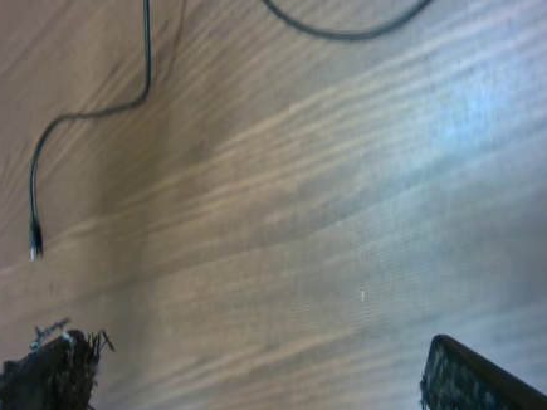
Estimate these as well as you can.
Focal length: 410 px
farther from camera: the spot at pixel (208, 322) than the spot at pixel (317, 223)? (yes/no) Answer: Yes
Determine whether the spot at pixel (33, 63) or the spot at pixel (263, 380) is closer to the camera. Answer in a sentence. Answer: Between the spot at pixel (33, 63) and the spot at pixel (263, 380), the one closer to the camera is the spot at pixel (263, 380).
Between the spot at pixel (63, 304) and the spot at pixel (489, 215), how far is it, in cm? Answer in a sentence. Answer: Taking depth into account, the spot at pixel (489, 215) and the spot at pixel (63, 304) are 45.1 cm apart.
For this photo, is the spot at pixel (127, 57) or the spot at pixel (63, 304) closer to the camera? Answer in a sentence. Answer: Comparing how far the spot at pixel (127, 57) and the spot at pixel (63, 304) are from the camera, the nearer is the spot at pixel (127, 57).
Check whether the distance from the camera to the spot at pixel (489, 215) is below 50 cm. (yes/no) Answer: Yes
